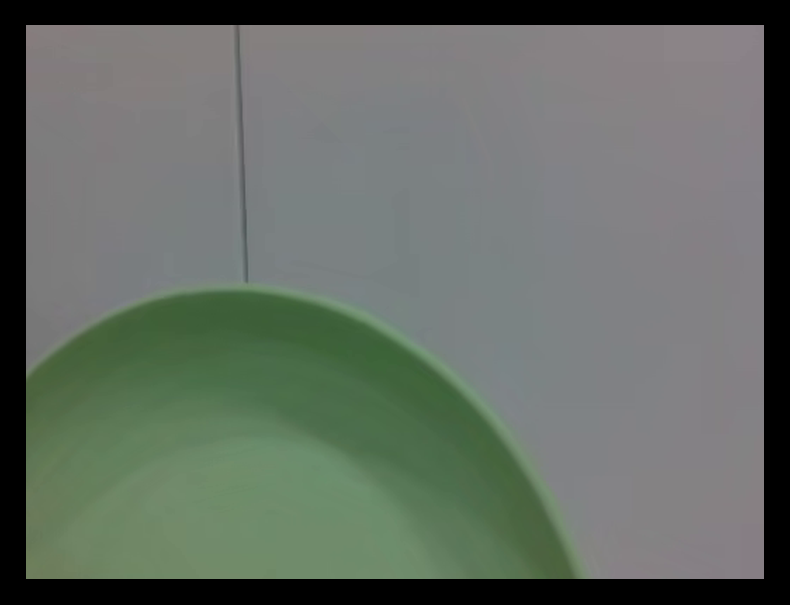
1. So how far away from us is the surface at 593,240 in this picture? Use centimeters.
Its depth is about 37.1 cm.
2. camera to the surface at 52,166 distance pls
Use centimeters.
It's about 54.5 cm away.
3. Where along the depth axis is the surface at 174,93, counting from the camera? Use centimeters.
That's 49.2 cm.
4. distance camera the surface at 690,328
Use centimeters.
35.3 cm or so.
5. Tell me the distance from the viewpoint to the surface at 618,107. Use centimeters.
It's 36.3 cm away.
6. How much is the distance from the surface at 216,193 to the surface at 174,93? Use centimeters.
I'd say 6.6 cm.
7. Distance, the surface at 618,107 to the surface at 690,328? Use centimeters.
9.7 cm
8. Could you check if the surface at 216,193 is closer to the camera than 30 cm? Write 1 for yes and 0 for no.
0
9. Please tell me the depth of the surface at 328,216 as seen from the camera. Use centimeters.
It's about 43.8 cm away.
